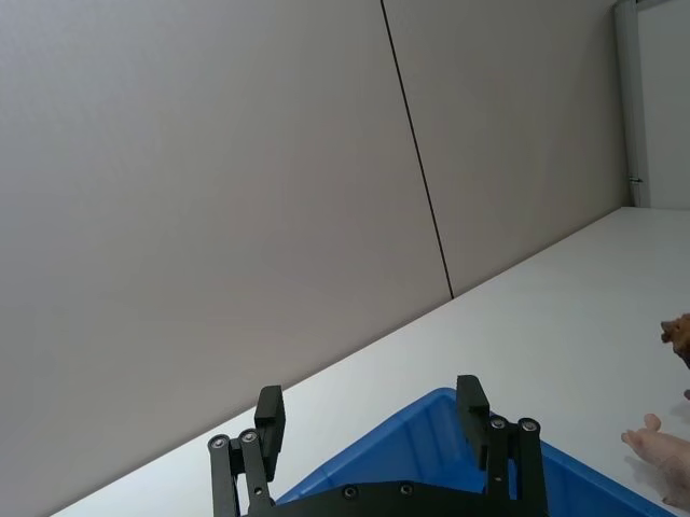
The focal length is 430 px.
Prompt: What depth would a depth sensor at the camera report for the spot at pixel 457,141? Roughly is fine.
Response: The depth is 61 cm.

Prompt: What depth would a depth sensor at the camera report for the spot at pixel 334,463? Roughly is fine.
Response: The depth is 30 cm.

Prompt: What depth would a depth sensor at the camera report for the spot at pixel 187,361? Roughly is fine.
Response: The depth is 48 cm.

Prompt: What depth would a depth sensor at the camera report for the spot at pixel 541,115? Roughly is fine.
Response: The depth is 66 cm.

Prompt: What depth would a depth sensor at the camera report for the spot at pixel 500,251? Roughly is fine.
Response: The depth is 68 cm.

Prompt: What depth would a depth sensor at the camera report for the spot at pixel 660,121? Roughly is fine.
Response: The depth is 67 cm.

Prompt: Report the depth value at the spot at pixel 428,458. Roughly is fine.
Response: It's about 34 cm away.

